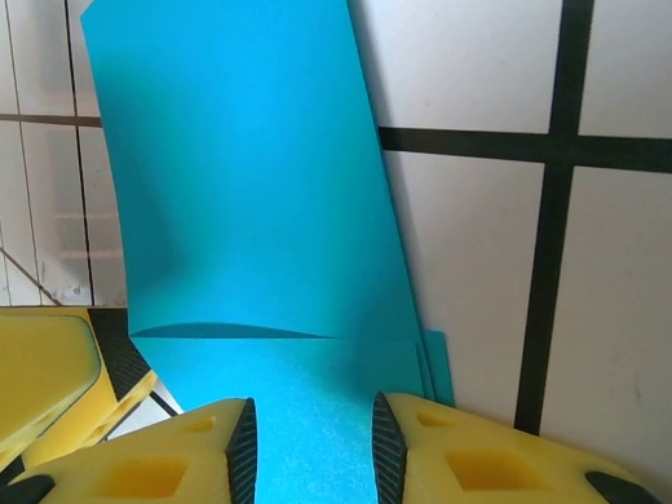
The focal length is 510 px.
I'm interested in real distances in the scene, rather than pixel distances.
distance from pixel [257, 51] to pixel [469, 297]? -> Roughly 6.3 cm.
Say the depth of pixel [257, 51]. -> That's 10.1 cm.
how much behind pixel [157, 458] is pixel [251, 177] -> Roughly 3.9 cm farther from the camera.
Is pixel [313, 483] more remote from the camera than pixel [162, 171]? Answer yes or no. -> No.
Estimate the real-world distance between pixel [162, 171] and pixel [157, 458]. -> I get 8.2 cm.
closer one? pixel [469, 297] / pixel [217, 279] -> Pixel [469, 297].
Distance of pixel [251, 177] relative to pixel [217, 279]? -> Around 2.9 cm.
